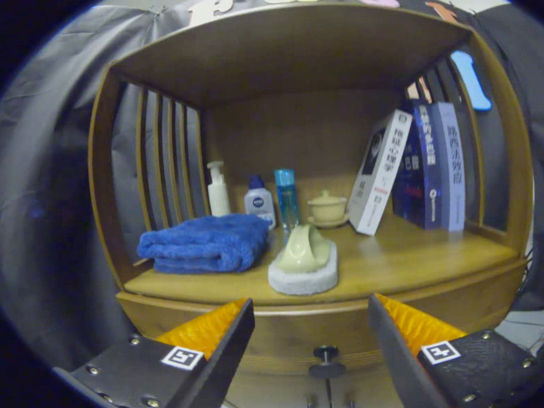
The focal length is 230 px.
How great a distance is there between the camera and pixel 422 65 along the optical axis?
0.950 ft

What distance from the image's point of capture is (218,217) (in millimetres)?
405

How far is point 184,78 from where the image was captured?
34.6 cm

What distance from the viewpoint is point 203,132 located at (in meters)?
0.57

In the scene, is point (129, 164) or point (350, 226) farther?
point (129, 164)

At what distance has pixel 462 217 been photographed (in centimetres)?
27.8

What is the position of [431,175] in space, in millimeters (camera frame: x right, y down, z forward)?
(262, -58, 307)

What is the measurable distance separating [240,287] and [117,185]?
2.053ft

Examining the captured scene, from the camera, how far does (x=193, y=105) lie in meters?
0.50

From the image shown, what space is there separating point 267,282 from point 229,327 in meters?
0.15

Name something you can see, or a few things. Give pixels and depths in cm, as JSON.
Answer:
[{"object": "rough white sponge", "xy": [305, 280], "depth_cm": 20.3}, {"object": "closed drawer", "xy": [317, 339], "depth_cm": 19.0}, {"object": "tabletop", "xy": [416, 261], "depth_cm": 22.5}]

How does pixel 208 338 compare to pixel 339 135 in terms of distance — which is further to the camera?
pixel 339 135

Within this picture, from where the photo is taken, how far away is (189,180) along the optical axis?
0.50 metres

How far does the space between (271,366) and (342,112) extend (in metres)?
0.59

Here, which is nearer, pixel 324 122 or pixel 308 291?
pixel 308 291

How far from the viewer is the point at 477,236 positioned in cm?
23.5

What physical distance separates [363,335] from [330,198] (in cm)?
30.3

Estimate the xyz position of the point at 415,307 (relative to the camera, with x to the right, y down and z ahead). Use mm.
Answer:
(138, 118, 168)
